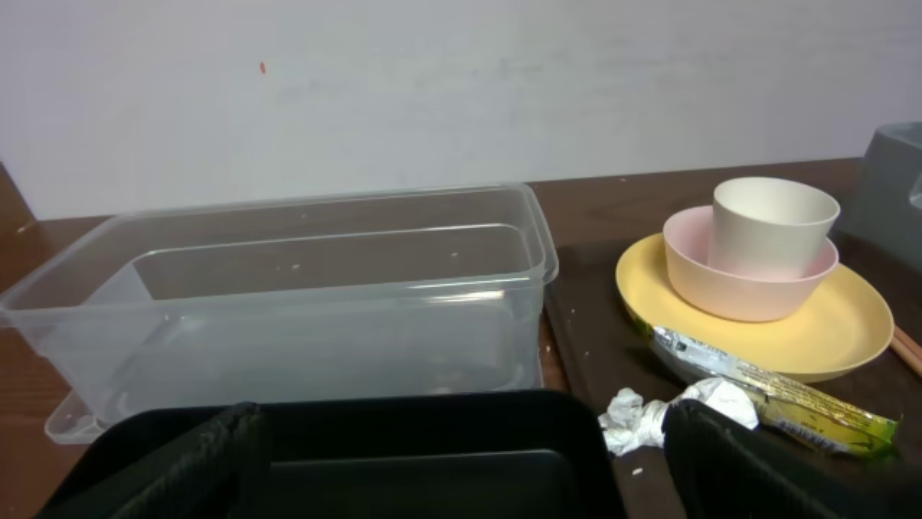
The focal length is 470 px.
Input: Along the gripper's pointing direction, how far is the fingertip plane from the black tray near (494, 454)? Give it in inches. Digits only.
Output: 4.8
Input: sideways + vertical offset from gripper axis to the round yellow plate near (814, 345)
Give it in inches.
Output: right by 9.5 / down by 4.8
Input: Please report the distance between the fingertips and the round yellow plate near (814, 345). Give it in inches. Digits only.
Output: 13.1
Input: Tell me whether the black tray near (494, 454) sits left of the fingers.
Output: no
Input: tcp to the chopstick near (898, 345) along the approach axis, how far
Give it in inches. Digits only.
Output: 7.4
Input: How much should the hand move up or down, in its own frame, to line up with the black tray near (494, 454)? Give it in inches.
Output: down by 5.7
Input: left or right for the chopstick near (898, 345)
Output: right
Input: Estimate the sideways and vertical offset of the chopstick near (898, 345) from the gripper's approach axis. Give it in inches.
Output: right by 11.6 / down by 4.7
